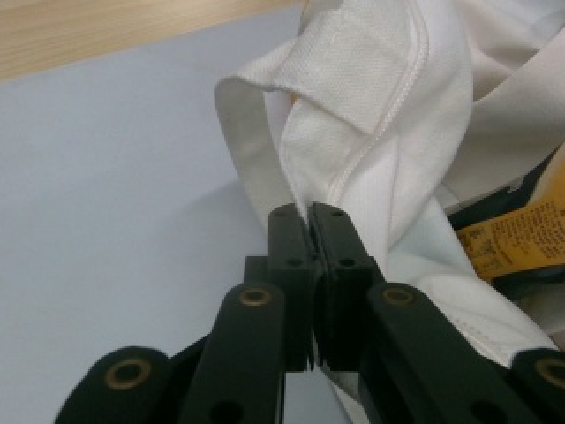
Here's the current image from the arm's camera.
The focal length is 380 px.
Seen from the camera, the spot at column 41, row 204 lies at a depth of 8 inches.
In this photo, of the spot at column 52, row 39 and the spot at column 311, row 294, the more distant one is the spot at column 52, row 39.
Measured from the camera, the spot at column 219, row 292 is 8 inches away.
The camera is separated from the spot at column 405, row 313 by 3 inches.
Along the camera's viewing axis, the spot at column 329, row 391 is 8 inches out.
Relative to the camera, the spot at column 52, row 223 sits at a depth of 8 inches.
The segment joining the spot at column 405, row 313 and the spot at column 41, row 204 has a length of 8 inches.
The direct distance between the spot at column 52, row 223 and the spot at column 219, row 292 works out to 4 inches.
